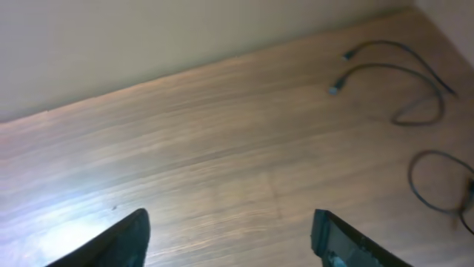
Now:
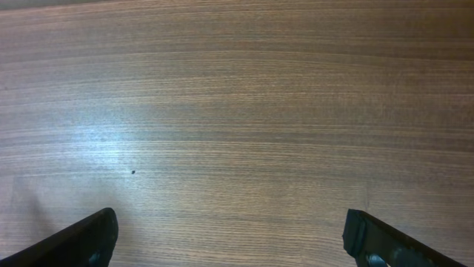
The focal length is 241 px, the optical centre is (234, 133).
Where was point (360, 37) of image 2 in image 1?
[243, 87]
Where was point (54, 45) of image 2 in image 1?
[41, 139]
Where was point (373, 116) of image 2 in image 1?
[261, 129]
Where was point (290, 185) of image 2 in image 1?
[221, 185]
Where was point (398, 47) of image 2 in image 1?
[266, 87]
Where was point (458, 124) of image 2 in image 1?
[309, 121]
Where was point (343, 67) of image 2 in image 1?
[237, 106]
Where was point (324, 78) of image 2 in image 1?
[228, 115]
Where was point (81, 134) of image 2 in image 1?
[70, 194]
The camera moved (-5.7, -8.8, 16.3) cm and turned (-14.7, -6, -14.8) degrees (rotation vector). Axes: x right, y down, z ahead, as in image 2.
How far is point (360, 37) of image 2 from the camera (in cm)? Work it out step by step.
Match in image 1: (243, 87)
Lens distortion: small
With the camera's turn undone = (243, 87) rotated by (14.7, 6, 14.8) degrees = (291, 25)
Parallax in x = 291 − 360 = -69 px
Pixels from centre = 291 − 234 = 57 px
Depth = (focal length × move right − pixels from centre × move ahead) ÷ parallax = (241 × (-5.7) − 57 × 16.3) ÷ (-69) = (-1373.7 − 929.1) ÷ (-69) = -2302.8 ÷ (-69) = 33.4 cm
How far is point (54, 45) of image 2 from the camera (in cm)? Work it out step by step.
Match in image 1: (41, 139)
Lens distortion: small
With the camera's turn undone = (41, 139) rotated by (14.7, 6, 14.8) degrees = (83, 33)
Parallax in x = 83 − 54 = 29 px
Pixels from centre = 83 − 234 = -151 px
Depth = (focal length × move right − pixels from centre × move ahead) ÷ parallax = (241 × (-5.7) − (-151) × 16.3) ÷ 29 = (-1373.7 − (-2461.3)) ÷ 29 = 1087.6 ÷ 29 = 37.5 cm
